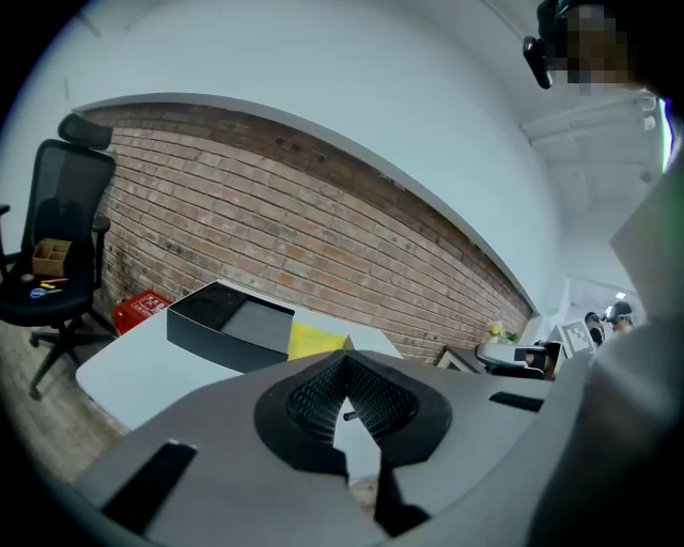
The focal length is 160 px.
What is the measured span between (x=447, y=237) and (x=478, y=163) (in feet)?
1.49

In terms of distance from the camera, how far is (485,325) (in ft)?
3.54

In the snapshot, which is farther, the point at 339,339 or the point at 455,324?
the point at 455,324

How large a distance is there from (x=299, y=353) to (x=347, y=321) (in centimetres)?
38.8

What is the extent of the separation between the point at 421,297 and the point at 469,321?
0.58 m

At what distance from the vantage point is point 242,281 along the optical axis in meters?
0.61

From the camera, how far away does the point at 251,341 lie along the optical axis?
10.98 inches

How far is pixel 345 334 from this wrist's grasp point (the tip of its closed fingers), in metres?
0.54

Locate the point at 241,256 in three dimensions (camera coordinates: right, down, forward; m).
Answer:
(-0.416, -0.062, 0.591)

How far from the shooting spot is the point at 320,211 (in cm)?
63.0

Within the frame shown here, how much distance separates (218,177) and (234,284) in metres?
0.45

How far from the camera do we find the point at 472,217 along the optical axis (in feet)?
2.16

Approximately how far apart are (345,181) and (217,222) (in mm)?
558

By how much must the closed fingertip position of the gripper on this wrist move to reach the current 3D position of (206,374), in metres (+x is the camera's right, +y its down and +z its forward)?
(-0.254, 0.132, 0.099)

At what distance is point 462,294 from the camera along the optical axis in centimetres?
91.5

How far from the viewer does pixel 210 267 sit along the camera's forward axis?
0.56 metres

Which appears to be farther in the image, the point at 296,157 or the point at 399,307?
the point at 399,307

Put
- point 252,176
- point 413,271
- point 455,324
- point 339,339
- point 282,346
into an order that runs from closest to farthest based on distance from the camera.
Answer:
point 282,346 < point 339,339 < point 252,176 < point 413,271 < point 455,324

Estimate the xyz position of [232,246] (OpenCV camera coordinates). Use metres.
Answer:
(-0.449, -0.106, 0.574)

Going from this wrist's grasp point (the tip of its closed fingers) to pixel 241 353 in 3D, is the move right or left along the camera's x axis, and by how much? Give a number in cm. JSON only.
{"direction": "left", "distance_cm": 19.6}

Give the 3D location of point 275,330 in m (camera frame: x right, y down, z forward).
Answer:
(-0.160, 0.138, 0.351)

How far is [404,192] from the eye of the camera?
27.34 inches

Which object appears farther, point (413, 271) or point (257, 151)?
point (413, 271)

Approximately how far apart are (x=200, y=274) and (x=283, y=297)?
38.5 centimetres

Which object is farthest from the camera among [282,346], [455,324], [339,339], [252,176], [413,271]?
[455,324]

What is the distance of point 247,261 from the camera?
600mm

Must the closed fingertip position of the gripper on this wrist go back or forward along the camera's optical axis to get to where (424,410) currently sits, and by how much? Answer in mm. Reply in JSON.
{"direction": "back", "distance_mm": 69}
